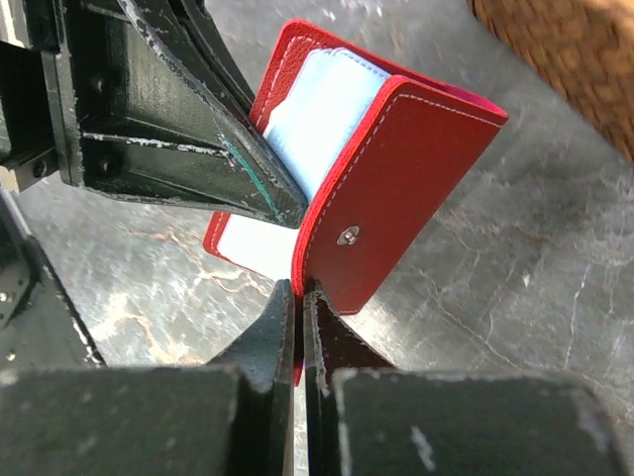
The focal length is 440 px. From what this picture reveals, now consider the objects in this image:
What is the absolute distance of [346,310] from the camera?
17.3 cm

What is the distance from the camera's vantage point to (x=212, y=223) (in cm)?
18.1

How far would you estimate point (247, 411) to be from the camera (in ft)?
0.133

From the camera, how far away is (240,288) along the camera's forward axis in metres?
0.263

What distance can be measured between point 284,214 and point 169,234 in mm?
170

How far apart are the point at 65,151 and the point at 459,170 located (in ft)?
0.446

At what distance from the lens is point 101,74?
0.452 ft

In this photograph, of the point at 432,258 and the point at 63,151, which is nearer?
the point at 63,151

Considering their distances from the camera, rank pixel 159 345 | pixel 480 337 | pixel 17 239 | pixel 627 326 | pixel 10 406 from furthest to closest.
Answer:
1. pixel 17 239
2. pixel 159 345
3. pixel 480 337
4. pixel 627 326
5. pixel 10 406

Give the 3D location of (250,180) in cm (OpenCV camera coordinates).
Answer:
(-2.4, -2.1, 15.6)

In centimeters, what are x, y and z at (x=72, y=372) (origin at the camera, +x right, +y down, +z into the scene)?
(-2.0, 1.1, 3.4)

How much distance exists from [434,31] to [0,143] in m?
0.200

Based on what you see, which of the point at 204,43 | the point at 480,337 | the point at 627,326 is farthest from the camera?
the point at 480,337

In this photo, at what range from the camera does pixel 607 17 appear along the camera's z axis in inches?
4.63

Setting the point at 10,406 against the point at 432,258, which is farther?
the point at 432,258

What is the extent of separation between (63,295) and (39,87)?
273 mm

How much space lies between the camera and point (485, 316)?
0.191m

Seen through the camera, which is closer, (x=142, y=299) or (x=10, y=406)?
(x=10, y=406)

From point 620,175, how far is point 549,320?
64 millimetres

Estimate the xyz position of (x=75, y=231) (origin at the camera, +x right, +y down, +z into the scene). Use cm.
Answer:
(-20.7, -0.5, 36.6)

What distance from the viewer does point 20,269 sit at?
38.6cm

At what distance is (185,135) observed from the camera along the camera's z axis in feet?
0.493

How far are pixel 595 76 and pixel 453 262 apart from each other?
9.0 centimetres
